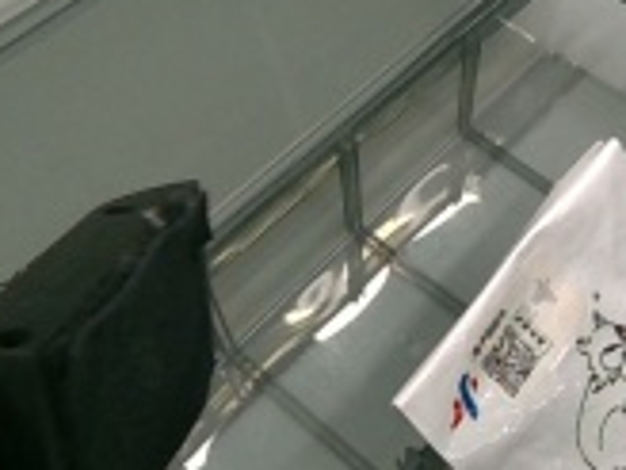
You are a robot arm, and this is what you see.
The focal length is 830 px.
From the viewpoint of this photo, the surface at <104, 185> is 244 mm away.
As far as I can tell, the packet at <589, 387> is 171 mm from the camera.
Measured in 3D, the distance from the packet at <589, 387> to the surface at <505, 414> is 21 mm.
Relative to the camera, the surface at <284, 280> sits at a depth of 224 mm.
